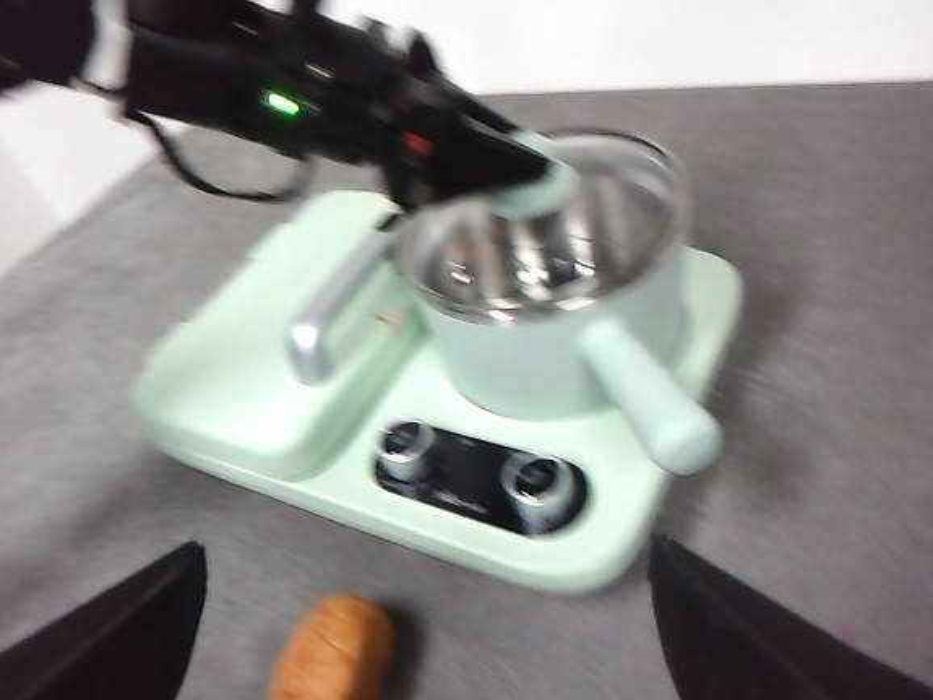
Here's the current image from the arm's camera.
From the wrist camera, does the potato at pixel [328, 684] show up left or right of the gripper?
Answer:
Left
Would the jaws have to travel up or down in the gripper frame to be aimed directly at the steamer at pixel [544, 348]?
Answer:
Down
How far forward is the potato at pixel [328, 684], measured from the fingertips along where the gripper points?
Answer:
182 mm
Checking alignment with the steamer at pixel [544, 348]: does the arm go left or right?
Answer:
Right
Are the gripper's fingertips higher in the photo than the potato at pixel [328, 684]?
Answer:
Yes
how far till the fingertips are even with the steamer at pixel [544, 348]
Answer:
258 mm
